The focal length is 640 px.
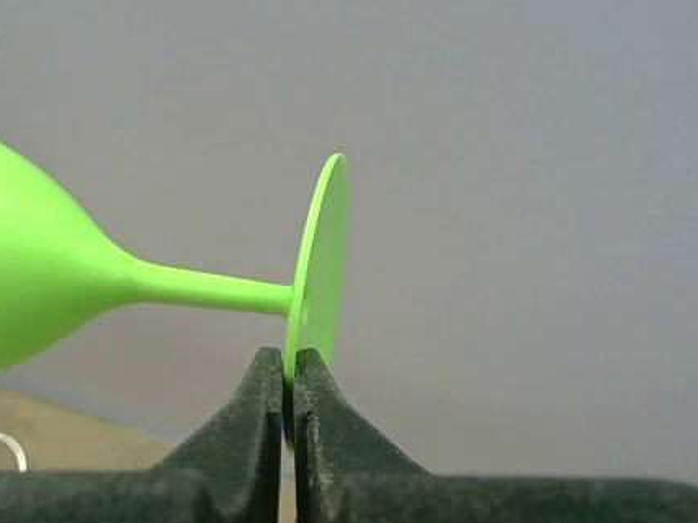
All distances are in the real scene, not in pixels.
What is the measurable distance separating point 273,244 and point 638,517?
51.2 centimetres

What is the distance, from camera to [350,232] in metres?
0.518

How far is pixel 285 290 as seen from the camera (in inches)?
6.52

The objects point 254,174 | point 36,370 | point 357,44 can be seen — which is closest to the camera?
point 357,44

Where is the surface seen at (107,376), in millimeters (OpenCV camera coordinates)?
(-268, 128, 685)

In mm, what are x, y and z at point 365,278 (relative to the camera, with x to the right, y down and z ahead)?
(13, 15, 544)

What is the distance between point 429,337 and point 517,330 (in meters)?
0.074

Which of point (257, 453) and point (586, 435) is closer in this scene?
point (257, 453)

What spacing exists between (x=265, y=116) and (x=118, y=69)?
116 millimetres

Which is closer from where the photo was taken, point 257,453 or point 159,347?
point 257,453

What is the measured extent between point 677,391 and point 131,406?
0.549 metres

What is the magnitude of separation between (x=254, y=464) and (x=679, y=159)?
1.423 feet

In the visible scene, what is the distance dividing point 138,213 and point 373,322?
0.227 meters

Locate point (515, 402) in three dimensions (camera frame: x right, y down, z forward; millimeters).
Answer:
(153, 131, 600)

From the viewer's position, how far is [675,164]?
1.449 feet

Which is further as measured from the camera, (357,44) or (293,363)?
(357,44)

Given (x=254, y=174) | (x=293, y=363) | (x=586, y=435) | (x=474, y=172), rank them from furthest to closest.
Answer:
(x=586, y=435)
(x=254, y=174)
(x=474, y=172)
(x=293, y=363)

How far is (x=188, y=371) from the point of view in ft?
2.150

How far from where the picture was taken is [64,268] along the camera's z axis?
0.154 meters

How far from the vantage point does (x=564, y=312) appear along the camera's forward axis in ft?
1.739

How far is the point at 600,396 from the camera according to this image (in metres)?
0.577

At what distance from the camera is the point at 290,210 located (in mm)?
516

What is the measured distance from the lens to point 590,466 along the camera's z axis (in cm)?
63.4
